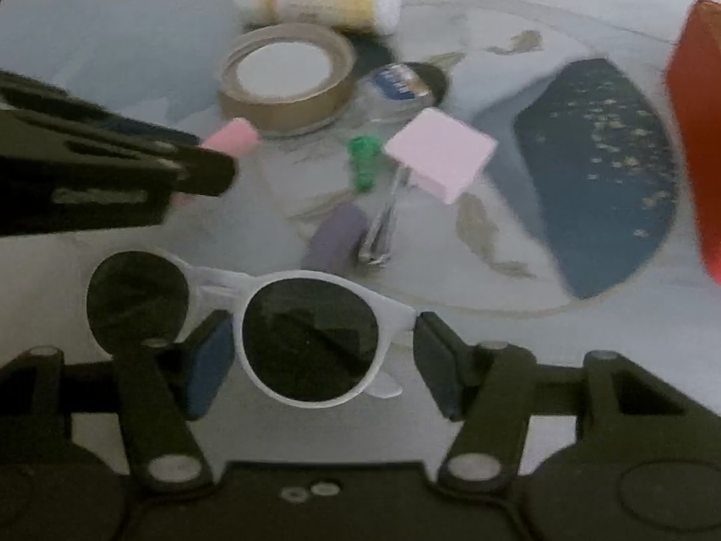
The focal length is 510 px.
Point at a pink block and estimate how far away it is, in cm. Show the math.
Location: (445, 152)
Endpoints: (404, 126), (476, 177)
Size in pixels = sqrt((476 - 404)^2 + (177 - 126)^2) = 88 px
Real size: about 4.4 cm
Distance from the camera = focal length * real size / size in pixels = 510 * 4.4 / 88 = 25.5 cm
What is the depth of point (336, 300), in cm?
14.1
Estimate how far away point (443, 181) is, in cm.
22.7
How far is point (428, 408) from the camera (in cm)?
17.2
